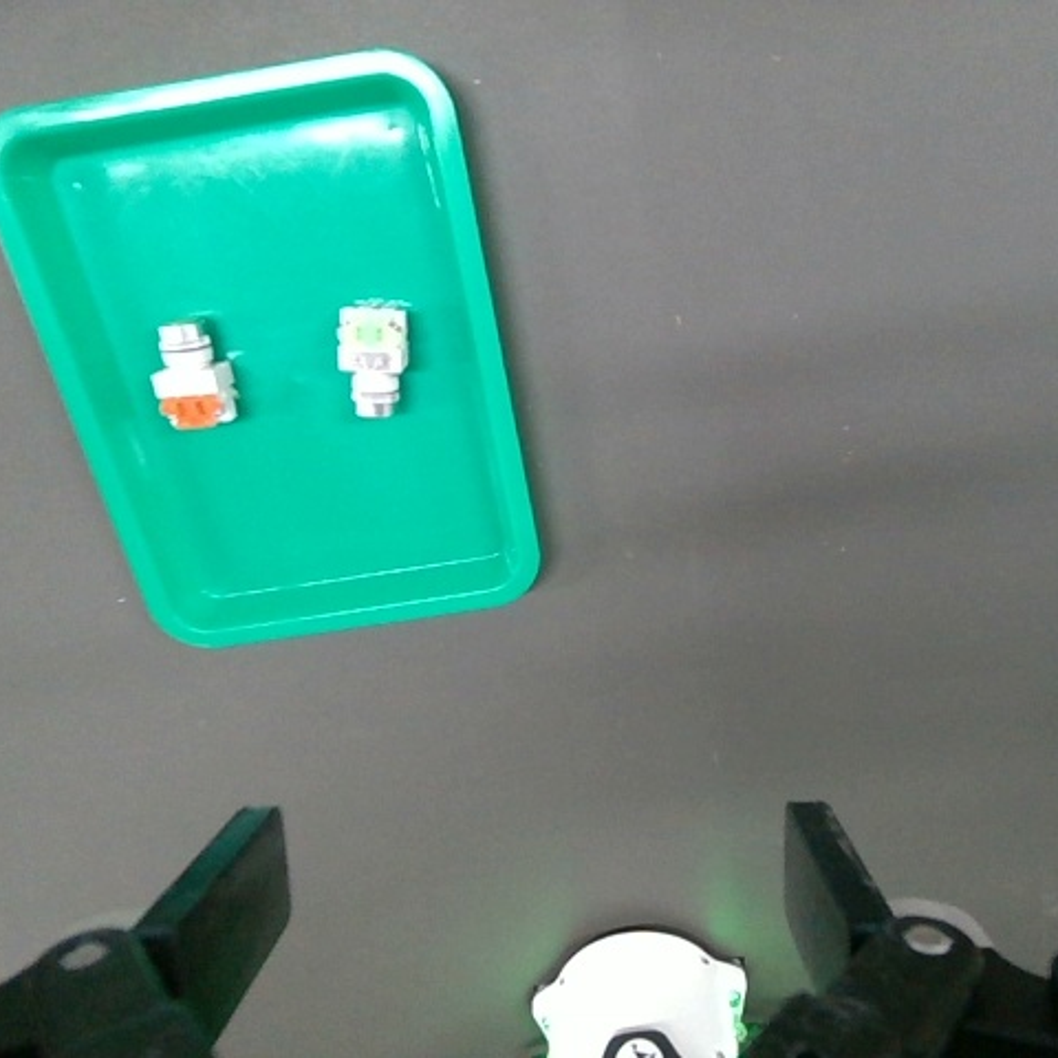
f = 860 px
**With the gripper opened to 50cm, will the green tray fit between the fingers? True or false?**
True

